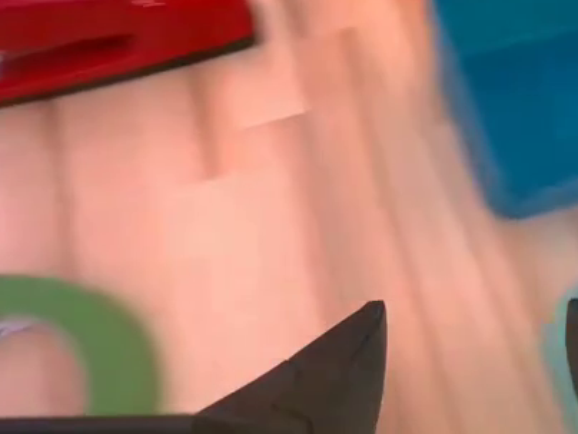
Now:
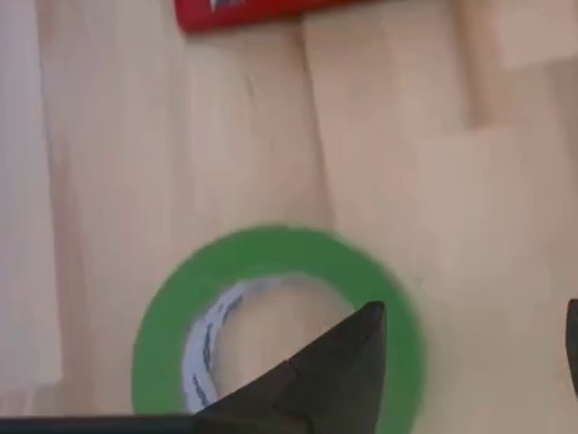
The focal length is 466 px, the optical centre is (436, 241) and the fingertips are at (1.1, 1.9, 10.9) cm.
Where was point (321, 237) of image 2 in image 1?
[62, 284]
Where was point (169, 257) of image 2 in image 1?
out of view
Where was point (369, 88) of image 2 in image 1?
[116, 153]
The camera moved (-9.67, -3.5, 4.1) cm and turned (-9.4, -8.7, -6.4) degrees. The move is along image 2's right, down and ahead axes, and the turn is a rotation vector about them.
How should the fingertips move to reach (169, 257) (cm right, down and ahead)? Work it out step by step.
Match in image 1: out of view, so can't triangulate
Depth ≈ 22.1 cm
Right of the camera = (x - centre x) · depth / focal length = (169 - 436) · 22.1 / 466 = -12.7 cm
Down from the camera = (y - centre y) · depth / focal length = (257 - 241) · 22.1 / 466 = 0.8 cm
Offset = (right, down, depth) - fingertips = (-12.7, 0.8, 22.1) - (1.1, 1.9, 10.9) = (-13.8, -1.1, 11.2) cm
If I closed now, would that point be between the fingertips? no
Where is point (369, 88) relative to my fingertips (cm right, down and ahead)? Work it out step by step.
Match in image 1: (116, 153)
Lens distortion: small
With the camera's turn undone = (116, 153) rotated by (9.4, 8.7, 6.4) degrees = (213, 51)
Parallax in x = 213 - 369 = -156 px
Pixels from centre = 213 - 436 = -223 px
Depth = (focal length · move right - pixels from centre · move ahead) / parallax = (466 · (-9.67) - (-223) · 4.1) / (-156) = (-4506.22 - (-914.3)) / (-156) = -3591.92 / (-156) = 23.0 cm
Right of the camera = (x - centre x) · depth / focal length = (369 - 436) · 23.0 / 466 = -3.3 cm
Down from the camera = (y - centre y) · depth / focal length = (88 - 241) · 23.0 / 466 = -7.6 cm
Offset = (right, down, depth) - fingertips = (-3.3, -7.6, 23.0) - (1.1, 1.9, 10.9) = (-4.4, -9.5, 12.1) cm
If I closed now, would that point be between the fingertips? no
